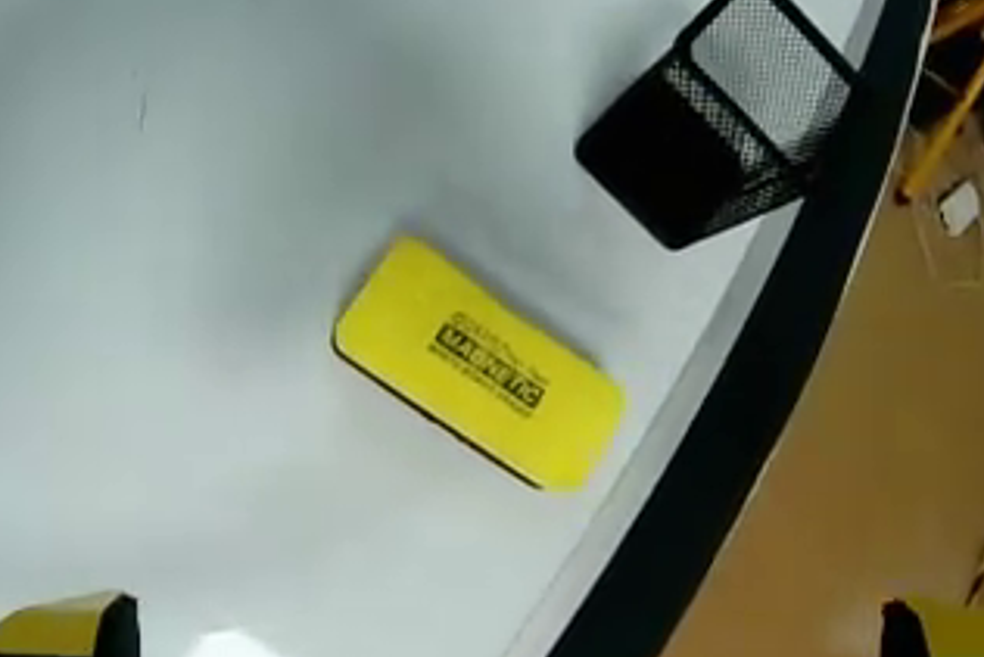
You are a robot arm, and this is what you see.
Judging from the image, the eraser seen at (481,362) is about 11cm long.
For the eraser seen at (481,362), the width is 5cm.
